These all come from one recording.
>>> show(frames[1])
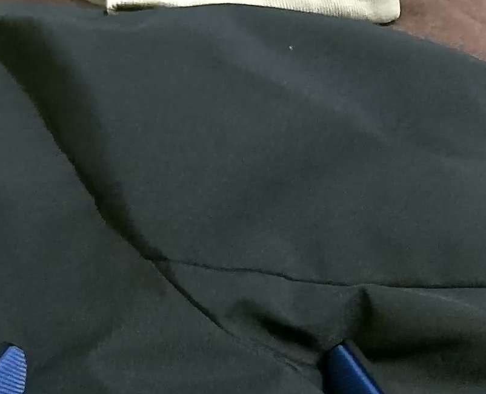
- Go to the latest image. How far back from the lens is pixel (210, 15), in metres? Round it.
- Approx. 0.15 m
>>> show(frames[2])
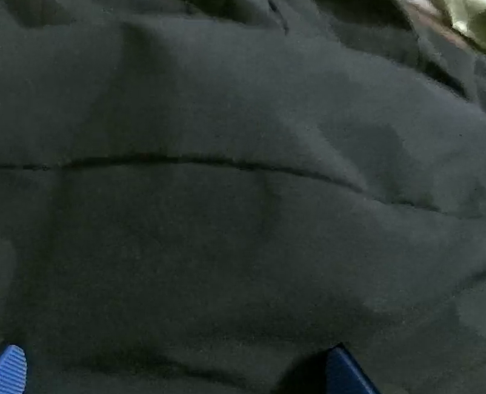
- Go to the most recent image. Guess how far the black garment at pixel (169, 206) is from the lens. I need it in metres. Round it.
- Approx. 0.10 m
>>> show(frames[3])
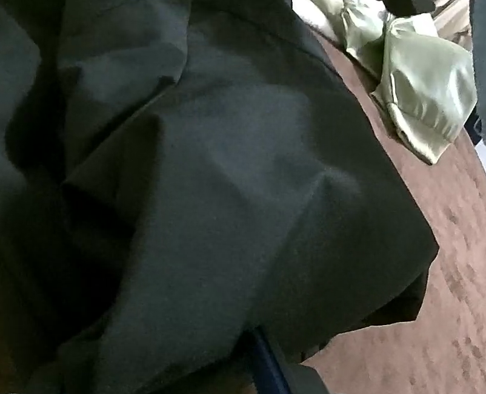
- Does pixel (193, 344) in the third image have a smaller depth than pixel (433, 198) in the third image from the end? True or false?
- True
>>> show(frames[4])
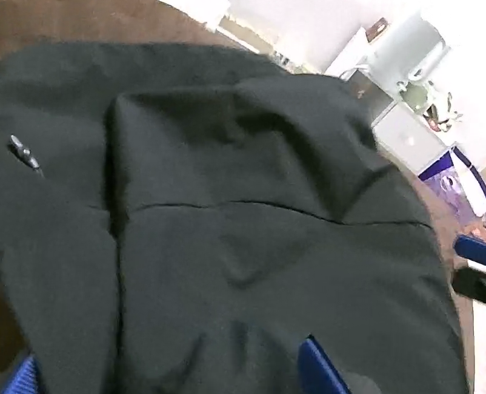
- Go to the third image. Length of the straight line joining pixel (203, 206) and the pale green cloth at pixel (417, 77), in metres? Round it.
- Approx. 0.62 m
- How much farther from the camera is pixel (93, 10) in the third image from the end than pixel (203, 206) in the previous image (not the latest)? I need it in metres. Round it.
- 0.08 m
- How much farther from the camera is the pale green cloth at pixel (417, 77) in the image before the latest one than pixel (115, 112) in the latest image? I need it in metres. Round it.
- 0.38 m
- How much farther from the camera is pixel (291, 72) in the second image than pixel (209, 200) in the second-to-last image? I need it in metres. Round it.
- 0.02 m
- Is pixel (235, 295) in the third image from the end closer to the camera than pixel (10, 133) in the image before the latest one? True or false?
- True
